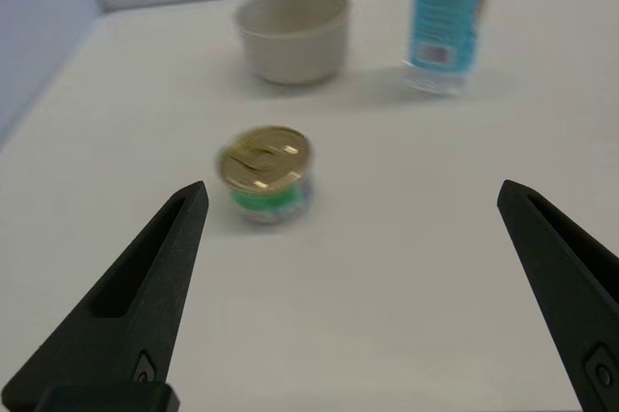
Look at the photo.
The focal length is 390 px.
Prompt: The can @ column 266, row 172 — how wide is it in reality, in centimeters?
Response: Looks like 6.5 centimeters.

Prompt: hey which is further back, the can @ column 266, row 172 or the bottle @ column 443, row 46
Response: It would be the bottle.

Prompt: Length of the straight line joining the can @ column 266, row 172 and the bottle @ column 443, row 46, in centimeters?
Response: Estimated: 19.0 centimeters.

